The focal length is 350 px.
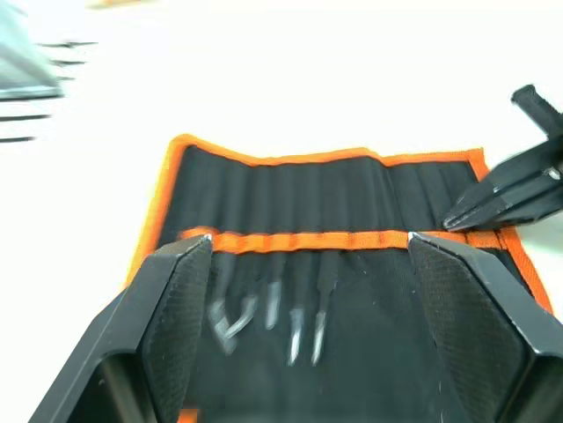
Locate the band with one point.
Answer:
[303,241]

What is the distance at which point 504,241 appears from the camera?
0.191 metres

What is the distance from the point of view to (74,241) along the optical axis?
8.56 inches

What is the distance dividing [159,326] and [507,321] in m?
0.062

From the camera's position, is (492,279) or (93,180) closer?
(492,279)

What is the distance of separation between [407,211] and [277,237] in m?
0.079

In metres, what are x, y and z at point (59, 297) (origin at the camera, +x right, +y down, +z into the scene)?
(-0.127, 0.050, 0.195)

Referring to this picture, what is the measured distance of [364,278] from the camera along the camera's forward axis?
0.606ft

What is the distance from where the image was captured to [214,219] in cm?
20.9

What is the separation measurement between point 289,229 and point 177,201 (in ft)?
0.247

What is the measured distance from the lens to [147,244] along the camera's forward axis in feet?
0.676

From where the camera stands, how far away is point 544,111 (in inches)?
7.41

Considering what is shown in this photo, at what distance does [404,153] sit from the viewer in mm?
231

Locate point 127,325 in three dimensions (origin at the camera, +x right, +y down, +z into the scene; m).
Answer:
(-0.027, 0.020, 0.061)

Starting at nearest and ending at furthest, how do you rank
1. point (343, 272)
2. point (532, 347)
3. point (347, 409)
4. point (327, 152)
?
point (532, 347) → point (347, 409) → point (343, 272) → point (327, 152)

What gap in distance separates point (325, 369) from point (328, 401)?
0.52 inches

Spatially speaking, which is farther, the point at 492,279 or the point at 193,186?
the point at 193,186

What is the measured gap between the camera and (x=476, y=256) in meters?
0.074
